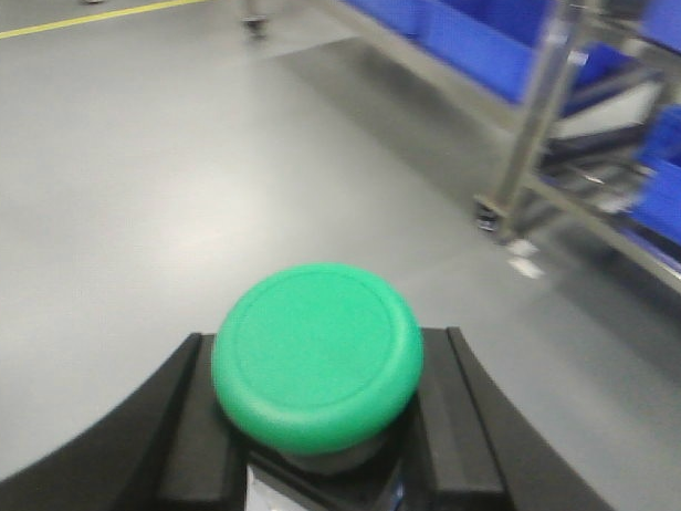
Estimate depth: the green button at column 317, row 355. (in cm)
10.0 cm.
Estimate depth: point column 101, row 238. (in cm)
152.9 cm.
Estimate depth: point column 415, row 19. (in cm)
159.6 cm.
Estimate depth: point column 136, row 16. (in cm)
251.2 cm.
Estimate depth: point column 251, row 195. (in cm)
170.3 cm.
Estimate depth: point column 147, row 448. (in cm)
8.1 cm.
